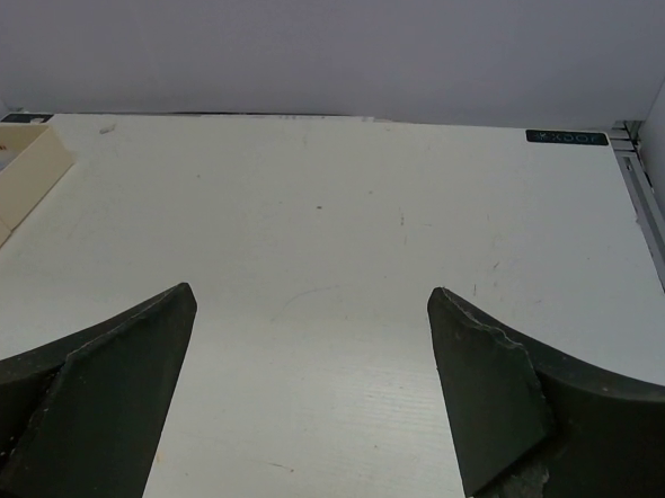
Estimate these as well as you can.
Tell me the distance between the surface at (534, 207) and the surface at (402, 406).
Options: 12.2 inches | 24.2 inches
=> 12.2 inches
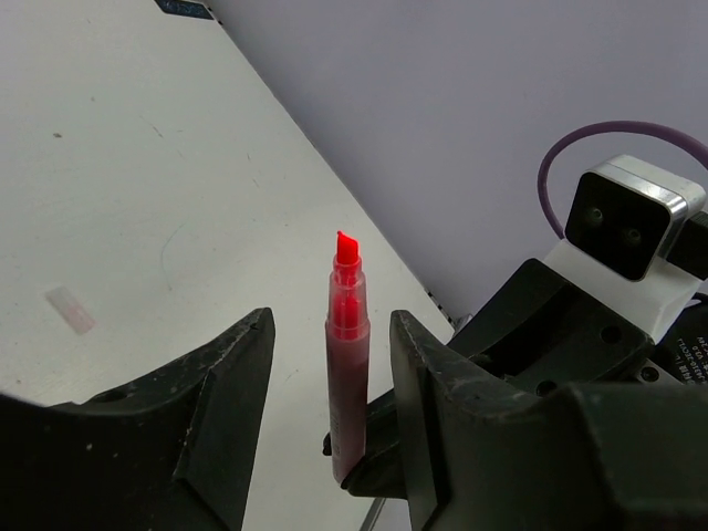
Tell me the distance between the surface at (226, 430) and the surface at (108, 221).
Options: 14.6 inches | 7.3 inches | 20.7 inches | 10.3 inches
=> 14.6 inches
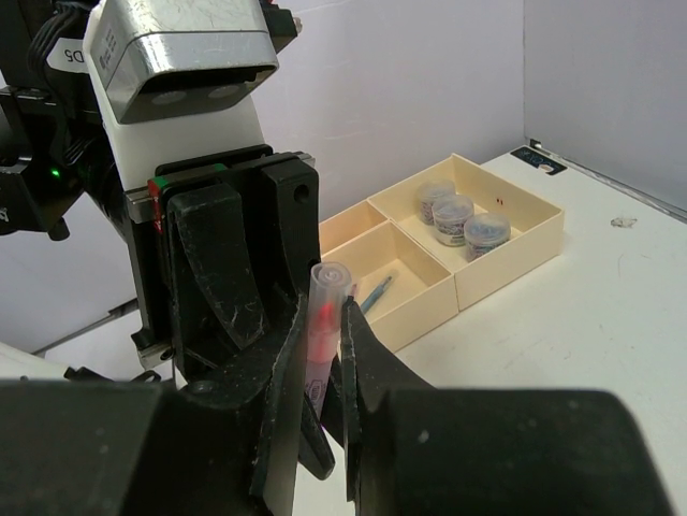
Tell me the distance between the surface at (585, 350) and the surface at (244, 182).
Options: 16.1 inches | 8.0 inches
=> 16.1 inches
